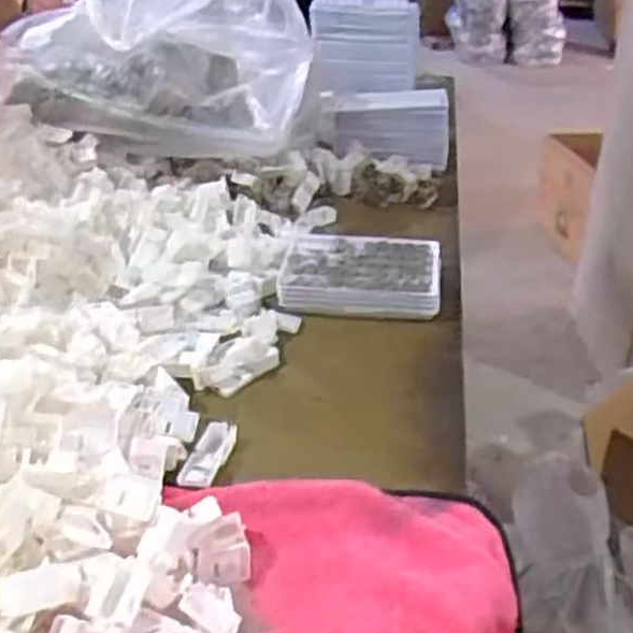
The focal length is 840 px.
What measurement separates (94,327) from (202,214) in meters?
0.18

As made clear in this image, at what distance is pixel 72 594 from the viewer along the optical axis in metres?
0.39

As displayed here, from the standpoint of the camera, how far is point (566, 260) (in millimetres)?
2275

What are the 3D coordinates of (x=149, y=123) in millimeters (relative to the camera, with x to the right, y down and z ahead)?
(-148, -173, 756)

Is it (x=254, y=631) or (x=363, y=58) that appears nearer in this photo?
(x=254, y=631)

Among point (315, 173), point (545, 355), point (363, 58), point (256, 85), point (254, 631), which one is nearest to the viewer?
point (254, 631)

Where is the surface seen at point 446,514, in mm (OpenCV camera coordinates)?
(74, 112, 484)

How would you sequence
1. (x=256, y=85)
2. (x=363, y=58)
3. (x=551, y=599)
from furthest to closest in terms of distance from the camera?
(x=551, y=599)
(x=363, y=58)
(x=256, y=85)

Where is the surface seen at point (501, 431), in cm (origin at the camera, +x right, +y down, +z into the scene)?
(37.2, 23.0, 168.9)

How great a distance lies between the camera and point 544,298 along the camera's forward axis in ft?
7.11

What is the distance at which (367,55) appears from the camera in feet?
3.39

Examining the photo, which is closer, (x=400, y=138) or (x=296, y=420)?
(x=296, y=420)

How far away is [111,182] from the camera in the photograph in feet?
2.53

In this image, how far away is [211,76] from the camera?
78.4cm

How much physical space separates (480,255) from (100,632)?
2.10 meters

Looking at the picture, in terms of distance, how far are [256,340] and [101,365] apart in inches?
4.97

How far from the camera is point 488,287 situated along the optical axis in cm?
221.4

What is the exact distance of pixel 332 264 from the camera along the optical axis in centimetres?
70.3

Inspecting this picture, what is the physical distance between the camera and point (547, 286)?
2.20 metres

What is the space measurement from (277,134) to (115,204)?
0.15m

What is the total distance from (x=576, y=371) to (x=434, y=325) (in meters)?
1.40

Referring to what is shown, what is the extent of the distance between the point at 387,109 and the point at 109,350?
1.595 ft

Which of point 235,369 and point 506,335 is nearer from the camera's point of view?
point 235,369
